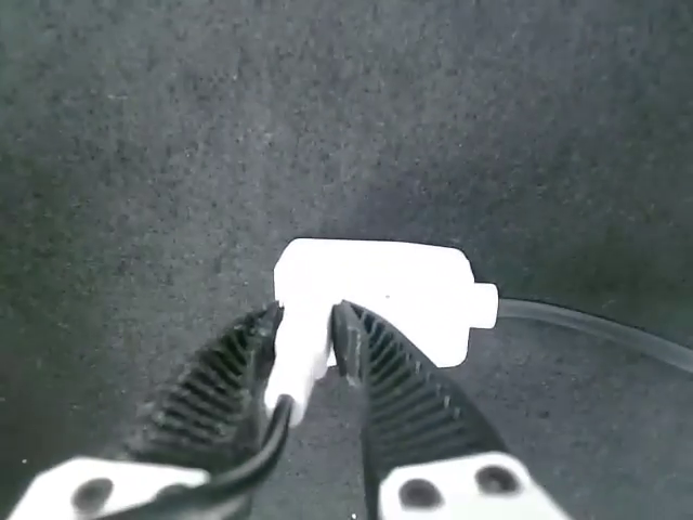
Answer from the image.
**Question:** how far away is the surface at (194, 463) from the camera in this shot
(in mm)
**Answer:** The depth is 80 mm.

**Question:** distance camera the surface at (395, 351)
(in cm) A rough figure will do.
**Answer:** 11 cm.

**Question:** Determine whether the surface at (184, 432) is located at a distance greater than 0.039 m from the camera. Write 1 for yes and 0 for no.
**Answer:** 1

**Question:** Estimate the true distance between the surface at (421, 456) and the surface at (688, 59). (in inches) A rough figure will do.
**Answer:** Somewhere around 4 in.

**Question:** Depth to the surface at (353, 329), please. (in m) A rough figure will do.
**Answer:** It's roughly 0.12 m from the lens.

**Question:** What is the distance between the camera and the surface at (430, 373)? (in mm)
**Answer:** It's 102 mm away.

